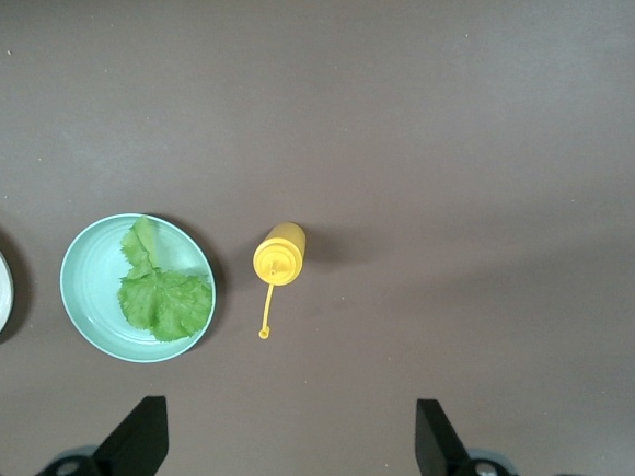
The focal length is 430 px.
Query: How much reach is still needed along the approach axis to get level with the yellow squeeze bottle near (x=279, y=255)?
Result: Still 24.7 centimetres.
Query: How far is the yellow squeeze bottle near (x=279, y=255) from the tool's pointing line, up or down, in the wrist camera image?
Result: Just 3.1 centimetres up.
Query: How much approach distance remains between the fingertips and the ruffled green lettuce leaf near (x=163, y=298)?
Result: Looks like 38.7 centimetres.
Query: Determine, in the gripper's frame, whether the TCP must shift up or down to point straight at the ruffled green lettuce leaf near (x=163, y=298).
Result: Move down.
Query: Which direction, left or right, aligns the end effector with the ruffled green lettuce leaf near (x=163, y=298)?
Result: Left for the ruffled green lettuce leaf near (x=163, y=298).
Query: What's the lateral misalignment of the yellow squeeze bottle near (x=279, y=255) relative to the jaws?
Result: From here, 2.9 centimetres left.
